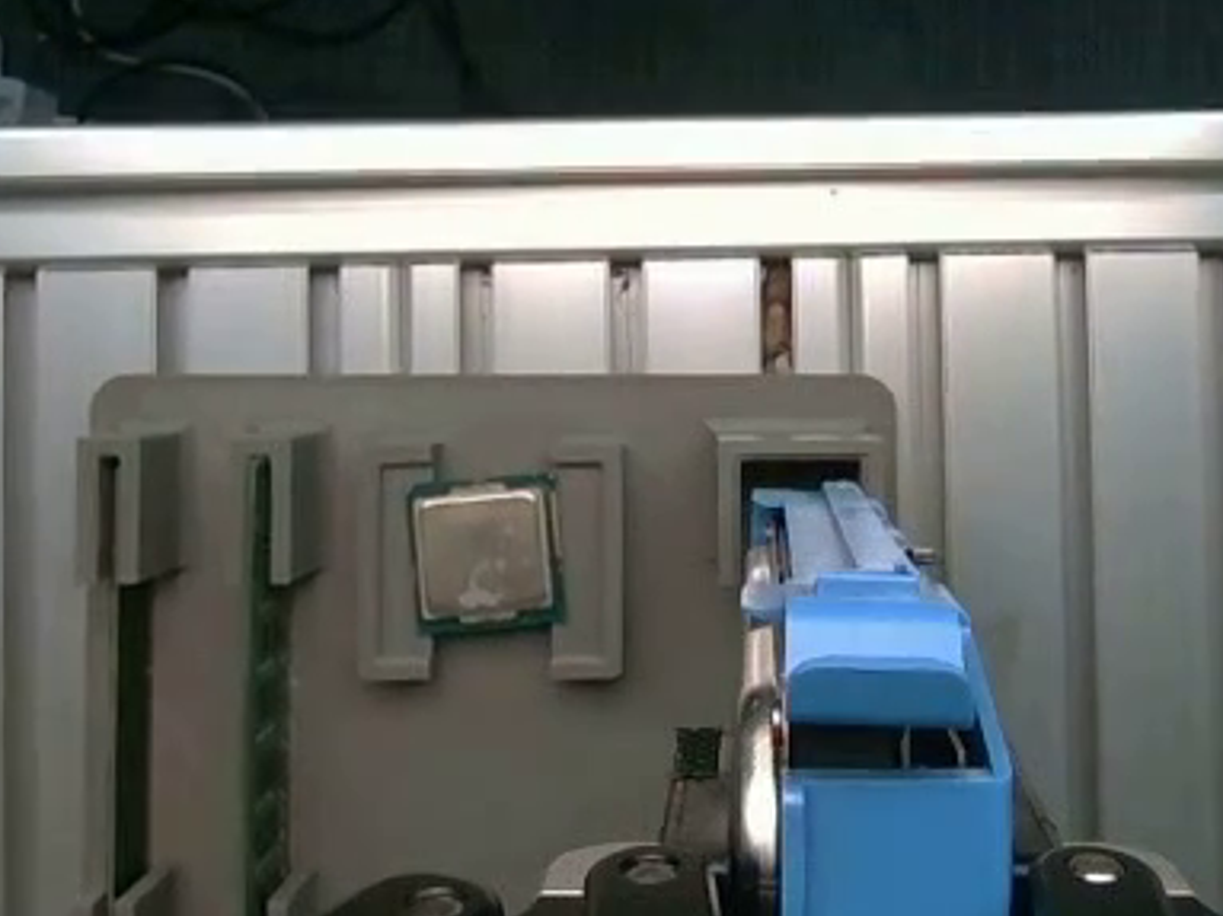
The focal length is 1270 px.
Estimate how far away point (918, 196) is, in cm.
34.3
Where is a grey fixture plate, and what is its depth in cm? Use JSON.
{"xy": [656, 422], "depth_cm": 32.7}
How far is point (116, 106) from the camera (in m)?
1.17
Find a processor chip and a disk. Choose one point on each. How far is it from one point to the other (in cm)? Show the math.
Processor chip: at (480, 560), depth: about 31.2 cm
Disk: at (870, 742), depth: about 12.0 cm
Offset across the image: about 8.3 cm
Depth offset = 31.2 - 12.0 = 19.2 cm
Total distance = sqrt(offset across the image^2 + depth offset^2) = sqrt(8.3^2 + 19.2^2) = 20.9 cm
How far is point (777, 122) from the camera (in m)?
0.34
